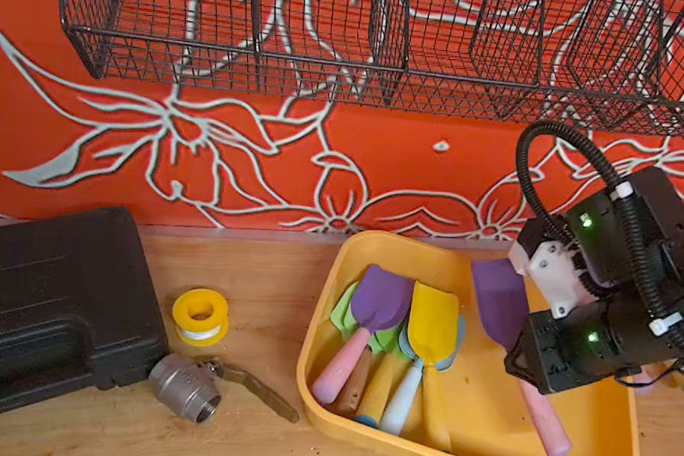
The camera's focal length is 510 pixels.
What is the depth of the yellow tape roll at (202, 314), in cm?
54.5
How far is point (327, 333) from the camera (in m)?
0.591
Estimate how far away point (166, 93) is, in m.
0.549
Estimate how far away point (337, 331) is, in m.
0.603
